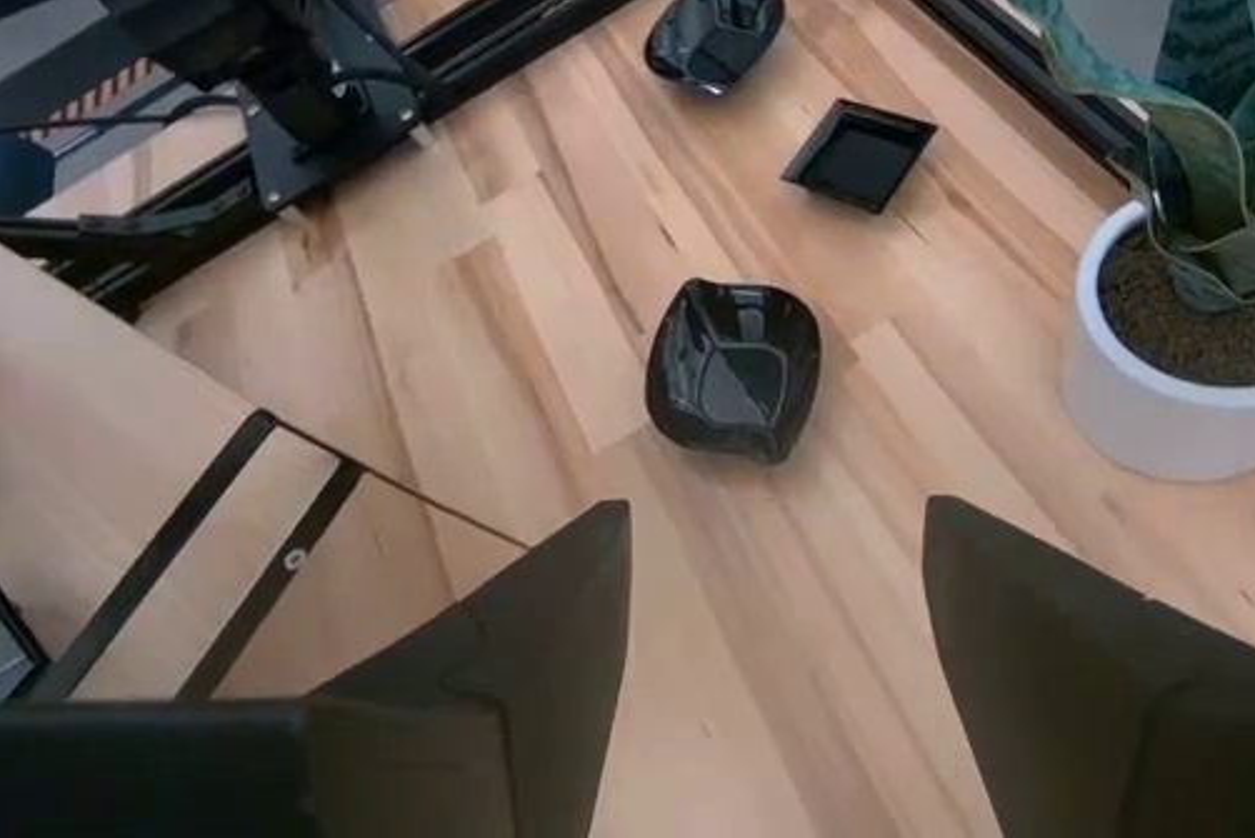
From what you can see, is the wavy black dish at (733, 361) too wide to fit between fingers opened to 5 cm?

Yep.

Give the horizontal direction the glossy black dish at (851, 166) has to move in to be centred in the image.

Left.

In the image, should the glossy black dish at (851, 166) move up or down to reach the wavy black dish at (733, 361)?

Down.

